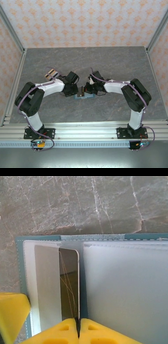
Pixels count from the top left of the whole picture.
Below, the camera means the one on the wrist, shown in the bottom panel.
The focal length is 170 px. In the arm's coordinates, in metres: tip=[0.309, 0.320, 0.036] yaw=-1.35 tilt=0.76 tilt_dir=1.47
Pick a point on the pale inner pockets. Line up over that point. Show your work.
Pale inner pockets: pixel (148, 304)
Going straight down, the gripper lands at: (92, 319)
Offset right in the image ≈ 0.031 m
Offset up in the image ≈ 0.021 m
Image right, in the arm's axes = (cos(yaw), sin(yaw)) = (cos(-1.35), sin(-1.35)) = (0.219, -0.976)
Image up, in the arm's axes = (-sin(yaw), cos(yaw)) = (0.976, 0.219)
Move = offset right × image right + offset up × image up = 0.031 × (0.219, -0.976) + 0.021 × (0.976, 0.219) = (0.027, -0.026) m
New position = tip + move = (0.309, 0.320) + (0.027, -0.026) = (0.336, 0.294) m
Length of the move = √(0.027² + (-0.026)²) = 0.037 m
Lined up already (within 0.02 m)? 0.037 ≥ 0.02, so no
